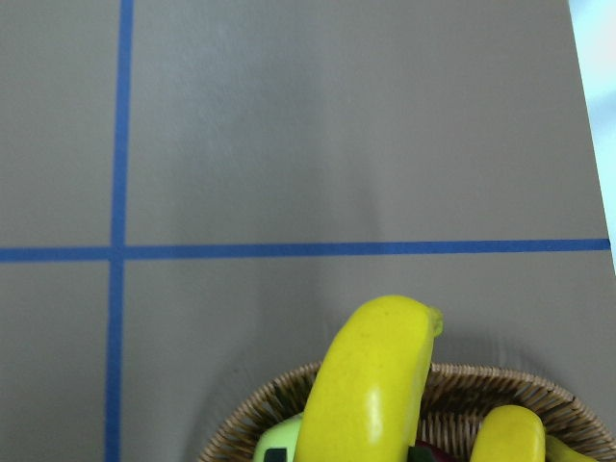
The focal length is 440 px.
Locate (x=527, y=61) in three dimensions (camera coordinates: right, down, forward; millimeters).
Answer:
(201, -154, 405)

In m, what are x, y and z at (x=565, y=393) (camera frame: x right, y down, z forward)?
(0.176, 0.112, 0.303)

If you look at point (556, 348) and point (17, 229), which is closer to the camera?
point (17, 229)

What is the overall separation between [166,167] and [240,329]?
0.434 ft

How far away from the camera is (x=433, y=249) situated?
0.36 meters

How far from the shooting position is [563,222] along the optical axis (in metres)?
0.38

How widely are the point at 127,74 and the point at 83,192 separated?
9.8 cm

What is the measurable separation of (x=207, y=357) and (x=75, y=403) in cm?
8.9

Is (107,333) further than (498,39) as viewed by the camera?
No

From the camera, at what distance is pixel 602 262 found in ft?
1.24

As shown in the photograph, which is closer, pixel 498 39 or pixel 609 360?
pixel 609 360

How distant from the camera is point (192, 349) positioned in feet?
1.02

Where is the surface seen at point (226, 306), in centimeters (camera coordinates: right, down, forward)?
(-5.9, 5.6, 32.2)

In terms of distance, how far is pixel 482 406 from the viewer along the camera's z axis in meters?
0.32

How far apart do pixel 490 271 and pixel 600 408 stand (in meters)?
0.14

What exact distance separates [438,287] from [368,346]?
205 mm

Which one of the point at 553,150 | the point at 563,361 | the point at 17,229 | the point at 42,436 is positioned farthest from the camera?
the point at 553,150

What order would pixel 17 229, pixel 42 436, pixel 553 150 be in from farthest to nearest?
pixel 553 150
pixel 17 229
pixel 42 436

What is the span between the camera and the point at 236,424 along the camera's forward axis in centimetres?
27.1

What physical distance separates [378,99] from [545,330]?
0.764ft

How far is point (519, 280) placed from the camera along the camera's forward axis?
36.3cm

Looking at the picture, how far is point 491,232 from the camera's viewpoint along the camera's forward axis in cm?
36.7

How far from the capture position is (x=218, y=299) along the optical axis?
322 mm
